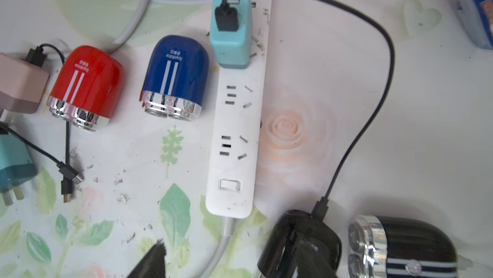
With the gripper at the image centre, which of its sides is more likely to bump the teal charger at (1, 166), right or left?
left
For the quickest grab of the red shaver, should the gripper parked at the right or left edge of the picture be used?
left
Is the teal charger neither left of the centre nor in the exact middle of the photo?
no
To tow the red shaver toward the nearer side edge of the picture, do you pull it right?
no
